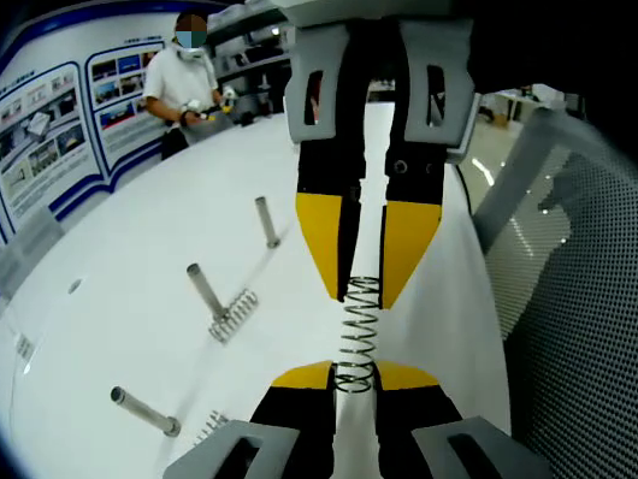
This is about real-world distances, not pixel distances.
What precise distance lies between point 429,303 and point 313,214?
0.459 ft

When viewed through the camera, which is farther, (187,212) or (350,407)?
(187,212)

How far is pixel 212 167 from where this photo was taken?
25.79 inches

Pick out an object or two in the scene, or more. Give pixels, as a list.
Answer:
- spring [359, 326]
- counter [125, 321]

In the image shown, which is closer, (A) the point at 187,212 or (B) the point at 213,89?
(A) the point at 187,212

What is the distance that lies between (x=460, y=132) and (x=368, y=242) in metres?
0.198

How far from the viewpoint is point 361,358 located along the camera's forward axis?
162 millimetres

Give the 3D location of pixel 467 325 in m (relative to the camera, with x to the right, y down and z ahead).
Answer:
(0.112, 0.066, 0.162)

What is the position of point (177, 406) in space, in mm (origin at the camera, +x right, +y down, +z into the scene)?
(-112, 124, 142)

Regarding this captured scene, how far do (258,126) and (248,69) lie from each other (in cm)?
150.0

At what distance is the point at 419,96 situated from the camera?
0.078m

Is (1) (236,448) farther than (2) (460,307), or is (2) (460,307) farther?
(2) (460,307)

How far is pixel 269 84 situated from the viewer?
7.451ft

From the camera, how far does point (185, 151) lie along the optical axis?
42.80 inches

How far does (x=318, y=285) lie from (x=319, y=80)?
0.172m

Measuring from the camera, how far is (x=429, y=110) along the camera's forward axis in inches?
3.15

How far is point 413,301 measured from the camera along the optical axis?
0.194 metres

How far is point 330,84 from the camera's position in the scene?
0.091 metres
